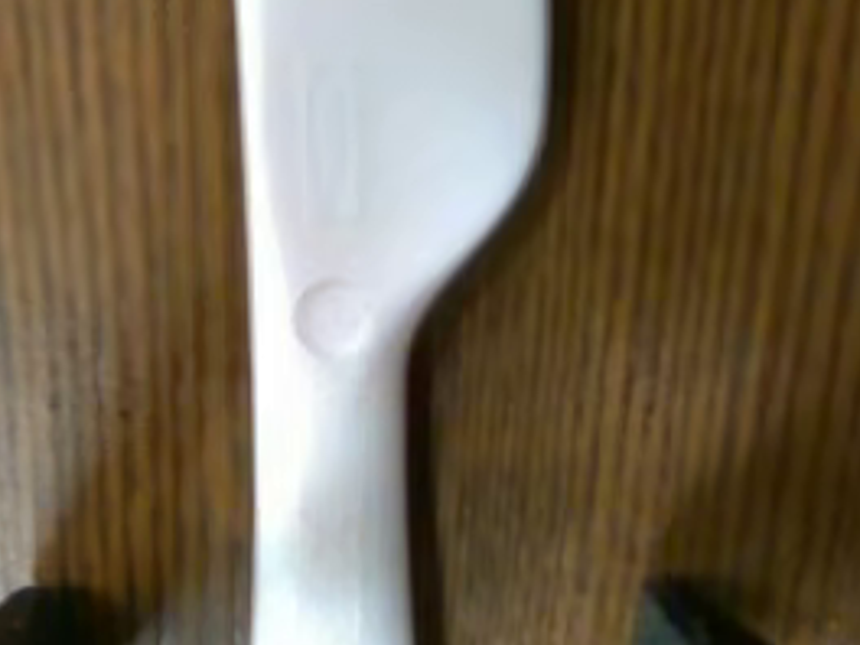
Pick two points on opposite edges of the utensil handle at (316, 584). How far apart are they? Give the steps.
True span ≈ 1.4 cm
Edge pixels: (255, 584), (408, 584)
Span in the image = 408 − 255 = 153 px
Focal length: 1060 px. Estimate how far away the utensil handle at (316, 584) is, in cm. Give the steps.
Distance = focal length × true span / span in the image = 1060 × 1.4 / 153 = 9.7 cm
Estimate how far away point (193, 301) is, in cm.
8.7
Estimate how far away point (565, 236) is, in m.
0.086
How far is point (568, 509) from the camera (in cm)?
9.5
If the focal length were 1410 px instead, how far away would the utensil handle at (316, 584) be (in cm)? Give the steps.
Distance = focal length × true span / span in the image = 1410 × 1.4 / 153 = 12.9 cm
